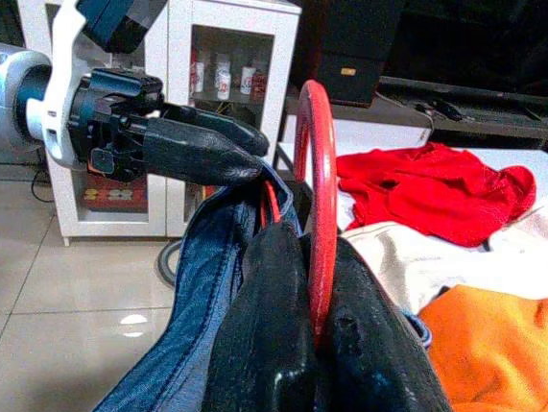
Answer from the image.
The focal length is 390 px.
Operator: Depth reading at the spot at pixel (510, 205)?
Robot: 0.561 metres
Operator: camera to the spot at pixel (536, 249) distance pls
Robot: 0.523 metres
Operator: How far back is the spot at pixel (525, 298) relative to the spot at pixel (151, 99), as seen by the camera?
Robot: 0.125 metres
